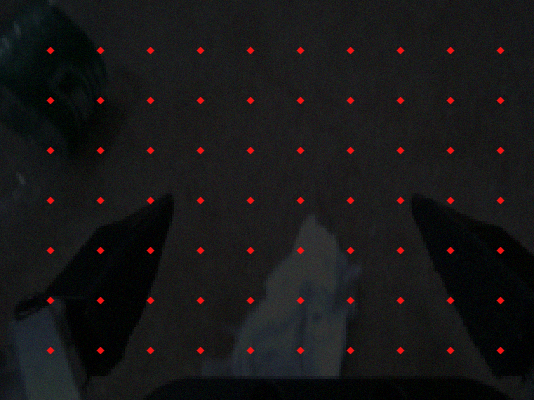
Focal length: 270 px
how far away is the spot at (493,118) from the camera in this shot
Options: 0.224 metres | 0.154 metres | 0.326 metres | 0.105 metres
0.224 metres
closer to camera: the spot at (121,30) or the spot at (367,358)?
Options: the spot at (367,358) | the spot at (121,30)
the spot at (367,358)
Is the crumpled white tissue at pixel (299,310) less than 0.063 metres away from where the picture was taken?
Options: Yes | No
No
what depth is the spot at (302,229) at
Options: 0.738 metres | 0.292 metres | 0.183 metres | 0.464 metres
0.183 metres
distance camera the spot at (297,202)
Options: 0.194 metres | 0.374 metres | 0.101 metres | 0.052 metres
0.194 metres
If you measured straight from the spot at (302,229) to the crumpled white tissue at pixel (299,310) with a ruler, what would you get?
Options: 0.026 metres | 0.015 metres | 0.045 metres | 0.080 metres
0.045 metres
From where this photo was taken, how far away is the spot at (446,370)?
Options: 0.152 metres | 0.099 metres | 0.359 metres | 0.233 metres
0.152 metres
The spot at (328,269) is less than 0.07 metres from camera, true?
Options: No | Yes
No
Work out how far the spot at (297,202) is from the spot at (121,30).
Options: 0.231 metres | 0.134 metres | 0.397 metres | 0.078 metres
0.231 metres
